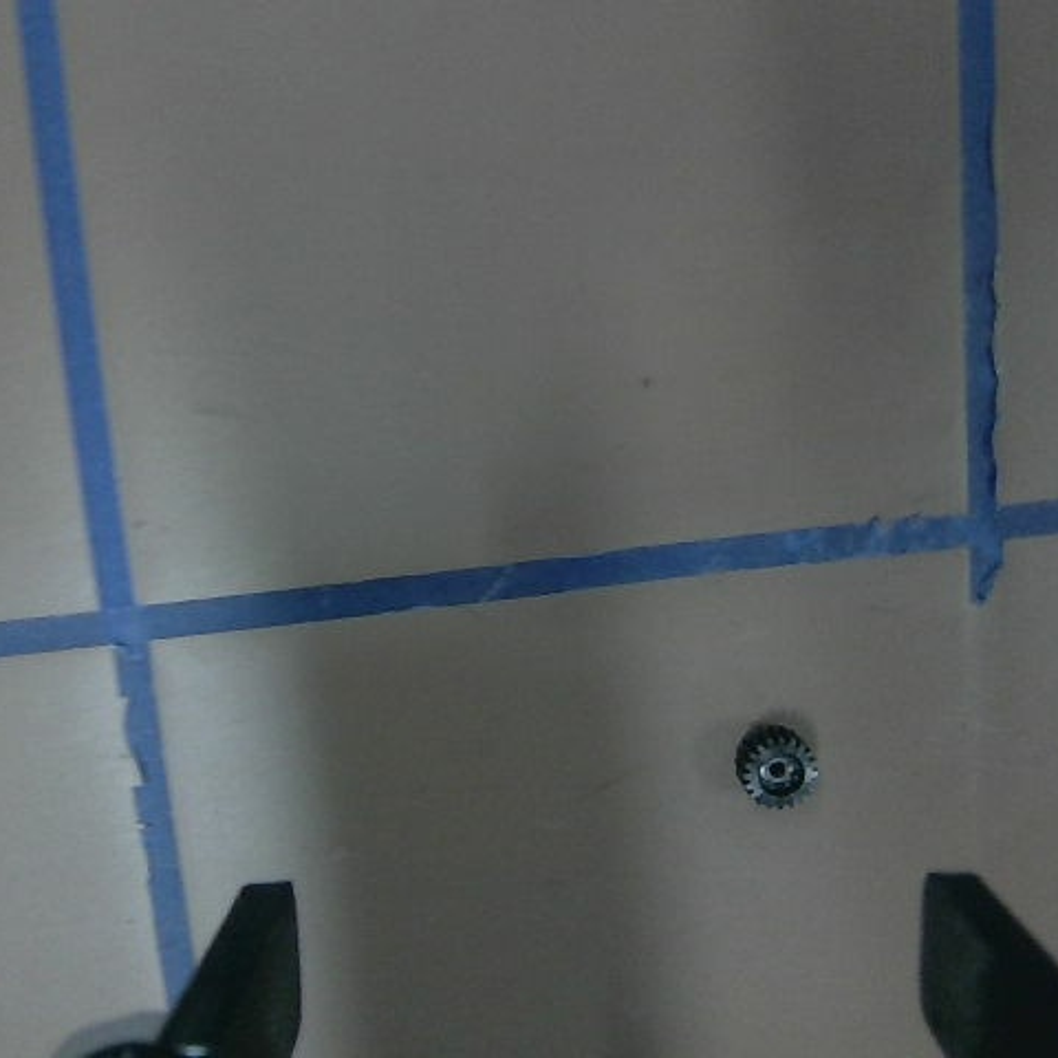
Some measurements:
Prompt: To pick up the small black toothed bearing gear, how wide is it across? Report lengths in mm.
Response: about 26 millimeters

